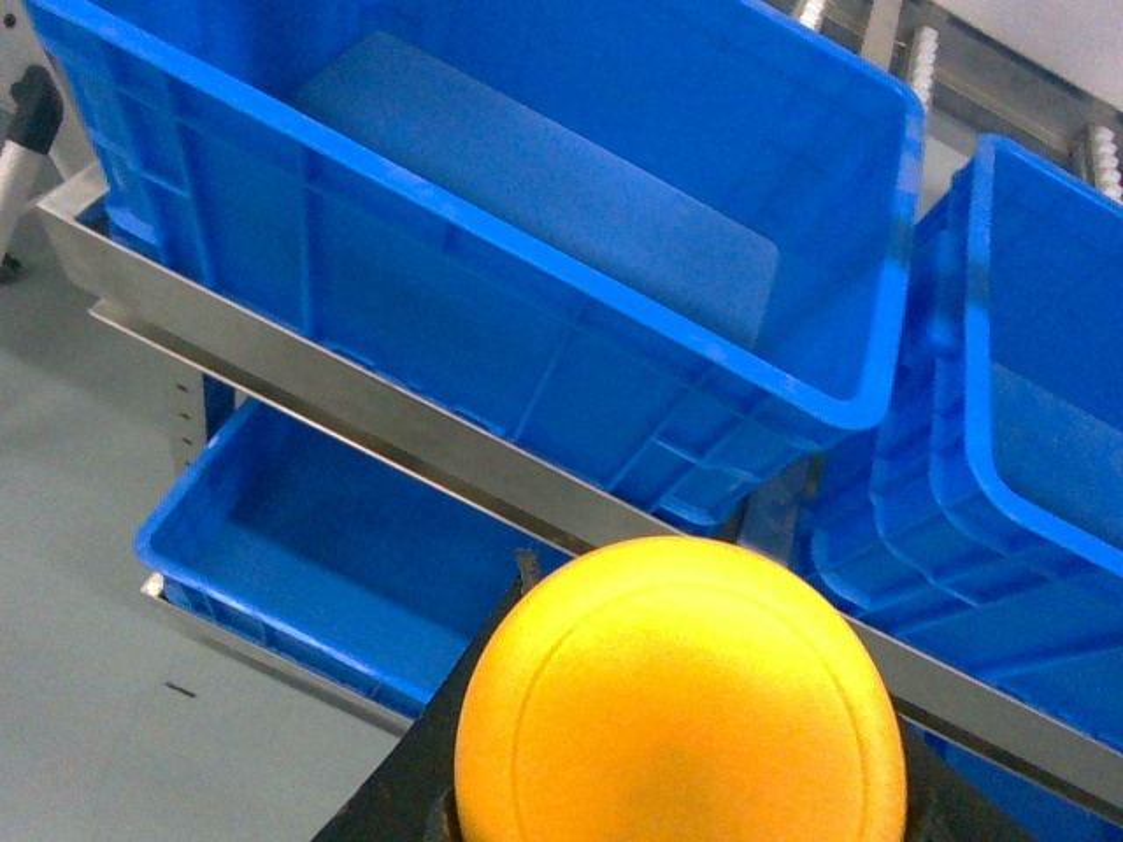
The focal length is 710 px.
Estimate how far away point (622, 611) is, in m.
0.066
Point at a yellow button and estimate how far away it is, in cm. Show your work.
Position in the image: (683, 693)
Edge pixels: (467, 689), (885, 689)
Apparent size = 885 - 467 = 418 px
Physical size: about 4.0 cm
Distance = focal length * physical size / apparent size = 710 * 4.0 / 418 = 6.8 cm
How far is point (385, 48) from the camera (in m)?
0.561
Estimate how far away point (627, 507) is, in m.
0.409
